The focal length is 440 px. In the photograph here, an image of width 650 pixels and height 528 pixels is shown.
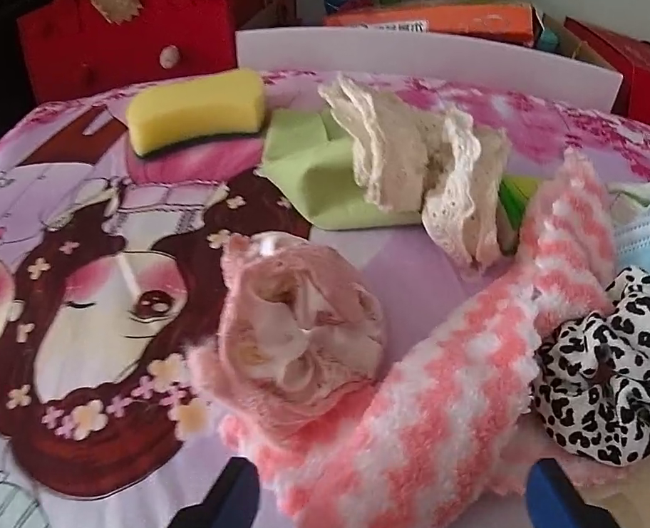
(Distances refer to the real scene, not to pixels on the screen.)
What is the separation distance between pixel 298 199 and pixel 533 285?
11.9cm

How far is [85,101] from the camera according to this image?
385mm

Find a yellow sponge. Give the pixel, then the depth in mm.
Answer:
(196, 110), 273 mm

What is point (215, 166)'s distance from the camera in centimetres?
27.0

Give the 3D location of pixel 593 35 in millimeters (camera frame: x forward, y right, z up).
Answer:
(493, 365, 360)

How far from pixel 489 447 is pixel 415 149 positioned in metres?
0.12

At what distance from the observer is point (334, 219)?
216 mm

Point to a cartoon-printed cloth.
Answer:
(57,317)

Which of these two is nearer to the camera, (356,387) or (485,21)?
(356,387)

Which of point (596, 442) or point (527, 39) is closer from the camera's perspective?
point (596, 442)

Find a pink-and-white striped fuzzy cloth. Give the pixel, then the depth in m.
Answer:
(427, 388), 0.120 m

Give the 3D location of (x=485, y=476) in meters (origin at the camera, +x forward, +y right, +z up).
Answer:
(0.110, 0.046, -0.061)

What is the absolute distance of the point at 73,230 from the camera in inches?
9.00

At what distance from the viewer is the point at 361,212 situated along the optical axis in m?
0.21

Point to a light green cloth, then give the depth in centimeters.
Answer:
(313,174), 20.6 centimeters

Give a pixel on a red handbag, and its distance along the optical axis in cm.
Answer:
[128, 18], 40.3 cm

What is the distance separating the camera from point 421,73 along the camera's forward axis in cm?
40.5

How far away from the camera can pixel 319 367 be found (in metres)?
0.13

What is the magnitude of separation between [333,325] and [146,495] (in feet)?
0.29

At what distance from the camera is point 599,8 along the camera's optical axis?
55.1 cm

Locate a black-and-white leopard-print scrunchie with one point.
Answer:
(620, 381)

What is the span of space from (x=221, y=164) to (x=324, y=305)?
0.17 meters

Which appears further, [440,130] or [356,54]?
[356,54]
